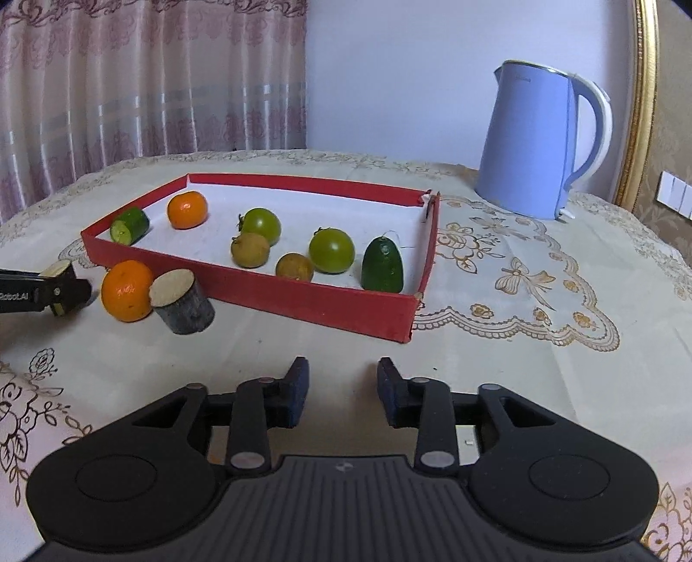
**Question:** How far into the scene is the orange @ (126, 285), counting from the camera?
**Answer:** 18.2 cm.

**Question:** I'm wondering whether the green fruit @ (332, 252) is less wide than 6 cm.
**Answer:** Yes.

**Question:** Depth estimate for the blue kettle, please.
**Answer:** 38.8 cm.

**Question:** Which lies at the greater depth: the red tray or the green fruit @ (332, 252)?
**Answer:** The green fruit.

